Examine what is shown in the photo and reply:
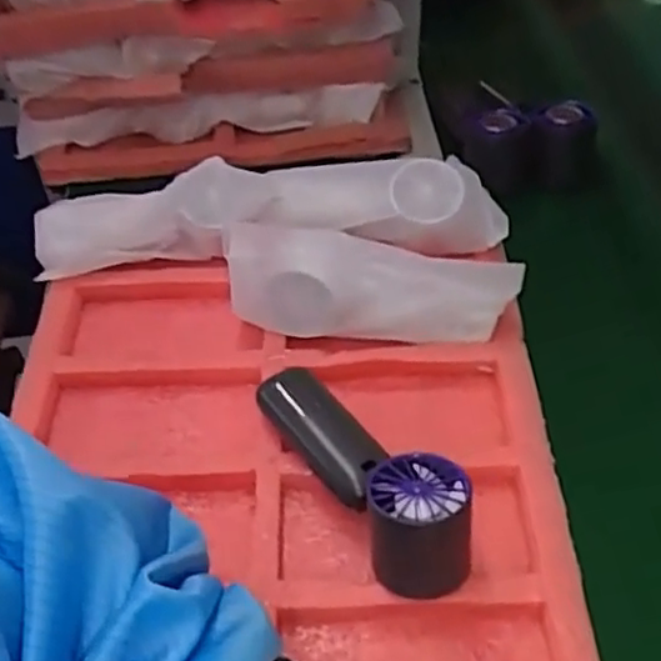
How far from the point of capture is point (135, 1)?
594 mm

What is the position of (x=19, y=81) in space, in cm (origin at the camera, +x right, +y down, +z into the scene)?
(-26.4, -21.1, 68.0)

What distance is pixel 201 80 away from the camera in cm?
70.0

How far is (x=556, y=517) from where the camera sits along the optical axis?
17.87 inches

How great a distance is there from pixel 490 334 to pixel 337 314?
0.332 ft

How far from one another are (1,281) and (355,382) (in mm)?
611

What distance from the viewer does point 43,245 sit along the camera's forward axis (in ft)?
1.90

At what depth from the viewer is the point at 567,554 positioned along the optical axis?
43.9 cm

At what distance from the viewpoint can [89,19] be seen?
2.040 feet

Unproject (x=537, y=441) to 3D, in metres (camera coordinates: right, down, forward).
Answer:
(0.123, 0.066, 0.489)

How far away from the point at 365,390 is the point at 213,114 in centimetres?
31.3

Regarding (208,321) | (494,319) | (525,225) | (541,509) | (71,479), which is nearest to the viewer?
(71,479)

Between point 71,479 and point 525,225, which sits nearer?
point 71,479

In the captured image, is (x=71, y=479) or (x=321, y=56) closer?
(x=71, y=479)

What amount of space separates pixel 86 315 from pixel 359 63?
0.33 meters

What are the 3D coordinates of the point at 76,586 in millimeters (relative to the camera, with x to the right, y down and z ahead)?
(-100, 101, 319)

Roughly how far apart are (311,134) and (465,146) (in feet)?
0.45

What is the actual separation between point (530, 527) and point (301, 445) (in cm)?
13.5

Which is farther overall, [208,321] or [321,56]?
[321,56]

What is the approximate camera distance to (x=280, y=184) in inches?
23.67

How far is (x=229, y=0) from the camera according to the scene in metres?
0.65

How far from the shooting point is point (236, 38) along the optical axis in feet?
2.17

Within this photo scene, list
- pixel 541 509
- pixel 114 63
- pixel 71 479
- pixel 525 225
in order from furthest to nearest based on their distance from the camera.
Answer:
pixel 525 225 > pixel 114 63 > pixel 541 509 > pixel 71 479
